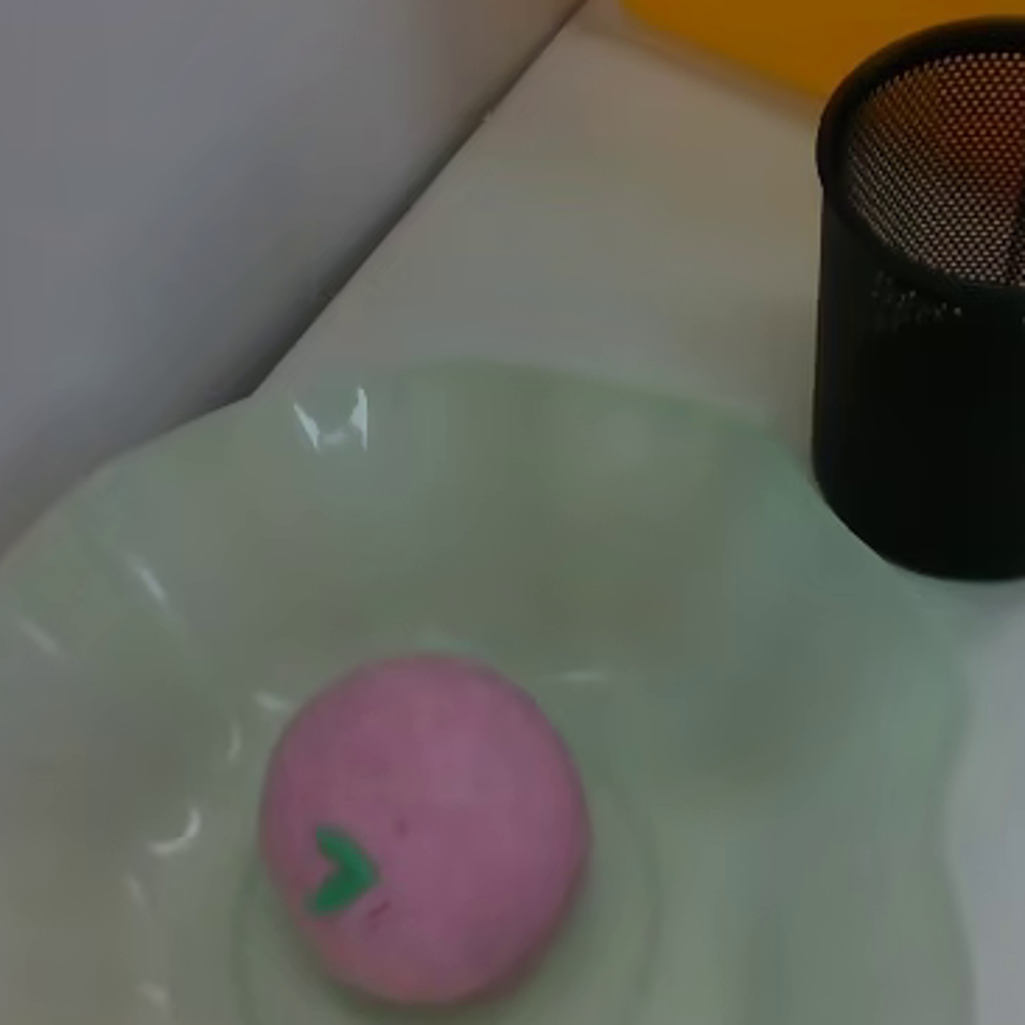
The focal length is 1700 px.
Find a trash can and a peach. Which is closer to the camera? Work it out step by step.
Trash can: at (992, 407), depth ≈ 36.0 cm
Peach: at (424, 830), depth ≈ 32.2 cm
Comparison: 32.2 < 36.0
Closer to the camera: peach
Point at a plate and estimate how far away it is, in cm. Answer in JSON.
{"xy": [26, 687], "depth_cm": 35.8}
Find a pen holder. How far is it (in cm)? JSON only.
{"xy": [1015, 295], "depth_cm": 32.9}
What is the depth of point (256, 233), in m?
0.45
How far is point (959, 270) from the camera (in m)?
0.44
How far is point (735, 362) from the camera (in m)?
0.46
